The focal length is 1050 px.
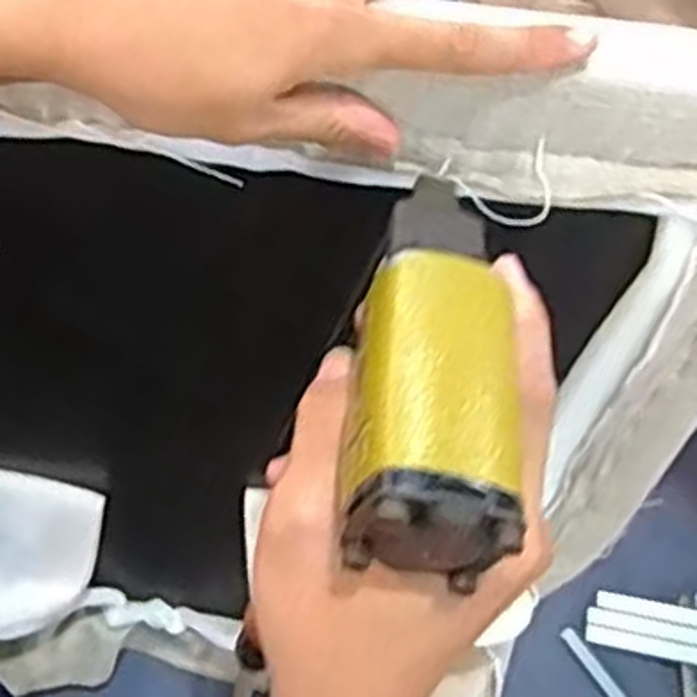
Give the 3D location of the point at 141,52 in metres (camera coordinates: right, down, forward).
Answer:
(-0.063, -0.090, 0.309)

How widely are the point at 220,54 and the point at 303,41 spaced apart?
29 millimetres

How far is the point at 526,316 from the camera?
337 millimetres

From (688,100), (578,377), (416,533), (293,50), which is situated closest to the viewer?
(416,533)

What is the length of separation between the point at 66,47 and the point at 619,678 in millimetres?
610

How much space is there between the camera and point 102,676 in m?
0.669

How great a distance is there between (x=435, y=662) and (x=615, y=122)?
0.639 feet

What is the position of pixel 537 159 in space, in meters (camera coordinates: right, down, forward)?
(0.066, -0.070, 0.398)

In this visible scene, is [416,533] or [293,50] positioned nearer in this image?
[416,533]

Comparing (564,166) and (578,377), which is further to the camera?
(578,377)

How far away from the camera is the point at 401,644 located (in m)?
0.334

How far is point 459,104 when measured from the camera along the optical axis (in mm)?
382

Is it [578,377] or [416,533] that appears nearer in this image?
[416,533]

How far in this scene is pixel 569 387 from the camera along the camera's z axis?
47.5 centimetres

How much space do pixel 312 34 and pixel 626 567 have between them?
21.03 inches

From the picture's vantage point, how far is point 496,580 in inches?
13.07

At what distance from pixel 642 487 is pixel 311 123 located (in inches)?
11.29

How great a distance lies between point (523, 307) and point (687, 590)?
1.610ft

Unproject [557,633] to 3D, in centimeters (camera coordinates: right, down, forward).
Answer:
(13.4, 19.0, 74.9)

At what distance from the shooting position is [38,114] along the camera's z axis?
1.251ft

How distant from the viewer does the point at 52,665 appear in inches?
25.77

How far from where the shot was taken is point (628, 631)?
0.761 meters

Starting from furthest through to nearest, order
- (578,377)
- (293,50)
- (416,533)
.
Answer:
(578,377) > (293,50) > (416,533)
